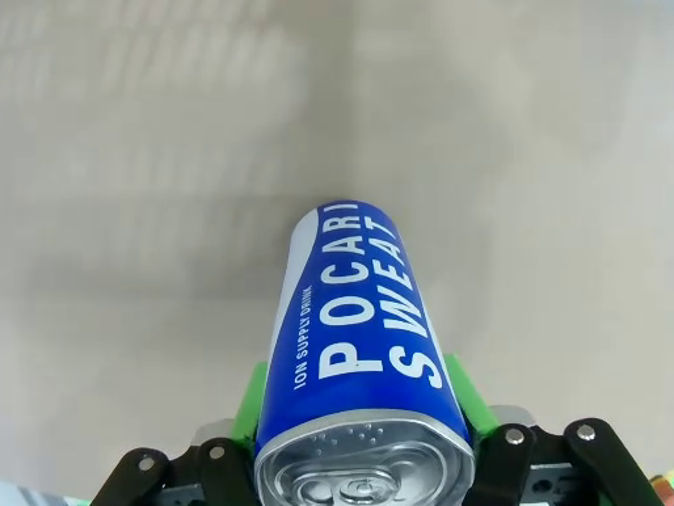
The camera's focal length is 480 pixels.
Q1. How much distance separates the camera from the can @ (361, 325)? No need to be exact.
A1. ~115 mm.

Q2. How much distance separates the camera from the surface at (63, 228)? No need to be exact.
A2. ~210 mm.

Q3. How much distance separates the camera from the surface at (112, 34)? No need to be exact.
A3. ~176 mm.

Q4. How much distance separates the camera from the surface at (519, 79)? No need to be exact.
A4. ~192 mm.

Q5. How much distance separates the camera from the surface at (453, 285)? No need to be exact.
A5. ~231 mm.

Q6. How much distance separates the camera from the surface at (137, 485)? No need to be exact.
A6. ~87 mm.

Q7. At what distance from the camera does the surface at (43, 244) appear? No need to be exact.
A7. ~212 mm.

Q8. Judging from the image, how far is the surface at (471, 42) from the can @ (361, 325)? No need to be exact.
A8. ~139 mm.

